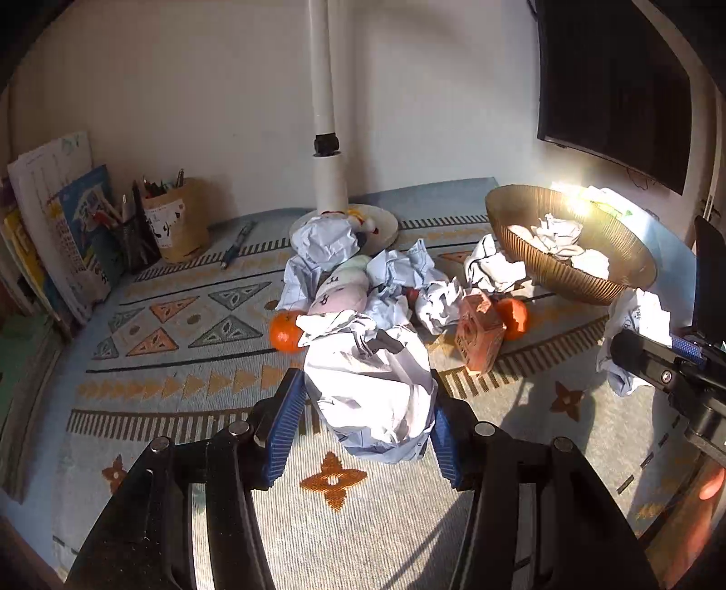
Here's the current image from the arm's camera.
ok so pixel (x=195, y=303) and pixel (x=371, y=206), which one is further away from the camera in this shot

Pixel (x=371, y=206), it's more distant.

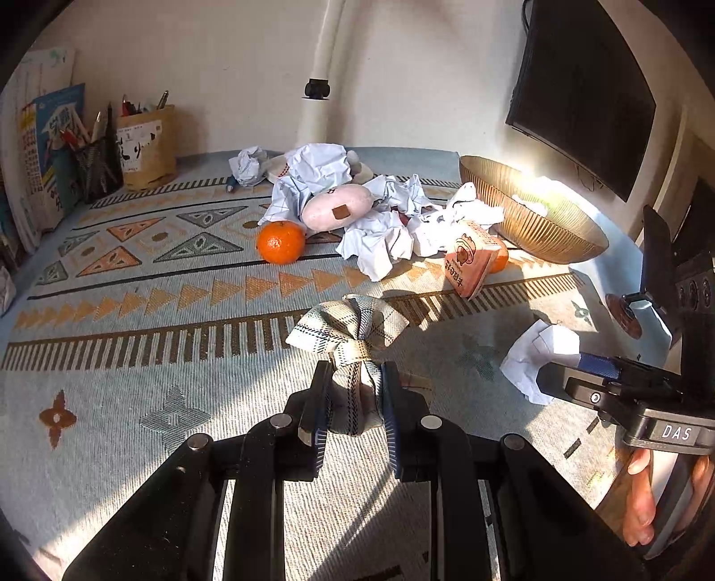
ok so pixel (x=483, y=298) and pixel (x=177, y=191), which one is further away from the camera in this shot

Pixel (x=177, y=191), it's more distant.

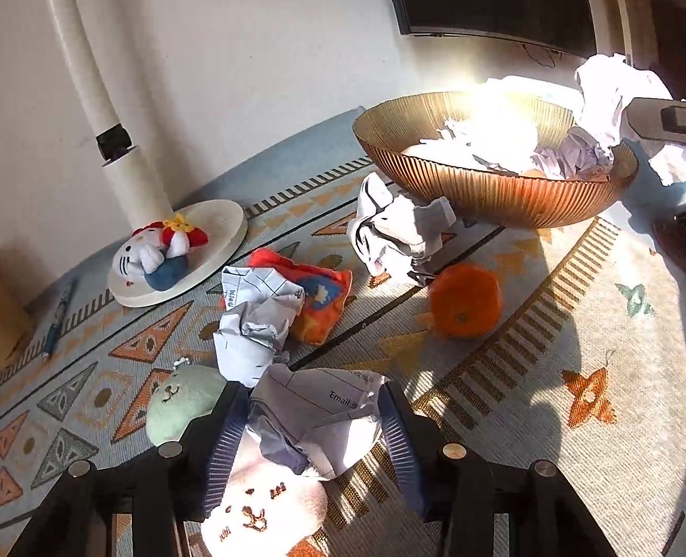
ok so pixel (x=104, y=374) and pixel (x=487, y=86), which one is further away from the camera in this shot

Pixel (x=487, y=86), it's more distant.

